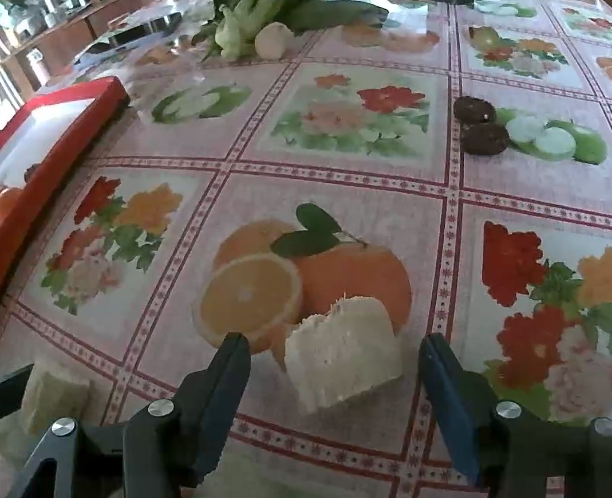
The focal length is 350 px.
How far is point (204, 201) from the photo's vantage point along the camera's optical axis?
0.181m

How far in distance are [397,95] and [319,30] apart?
0.451ft

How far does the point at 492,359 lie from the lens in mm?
113

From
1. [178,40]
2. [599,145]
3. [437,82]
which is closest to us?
[599,145]

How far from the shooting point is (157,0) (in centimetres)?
51.8

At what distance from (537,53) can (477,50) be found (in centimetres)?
6.0

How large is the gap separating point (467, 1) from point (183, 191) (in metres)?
0.368

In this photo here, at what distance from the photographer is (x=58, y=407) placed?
121 mm

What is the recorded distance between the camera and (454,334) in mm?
122

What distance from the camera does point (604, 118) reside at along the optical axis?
0.166 meters

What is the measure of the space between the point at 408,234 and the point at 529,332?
67 millimetres

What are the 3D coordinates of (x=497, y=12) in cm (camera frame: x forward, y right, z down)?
(28.0, 20.6, -26.3)

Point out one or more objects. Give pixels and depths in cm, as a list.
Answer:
- leafy greens (271, 4): 26.8 cm
- flowered tablecloth (551, 165): 15.6 cm

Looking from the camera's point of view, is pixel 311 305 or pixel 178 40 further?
pixel 178 40

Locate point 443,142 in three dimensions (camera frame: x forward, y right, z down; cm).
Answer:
(17.7, 7.5, -5.9)

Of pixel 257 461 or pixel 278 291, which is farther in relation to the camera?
pixel 278 291

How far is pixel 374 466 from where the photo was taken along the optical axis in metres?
0.102

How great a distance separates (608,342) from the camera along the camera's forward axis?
0.101m
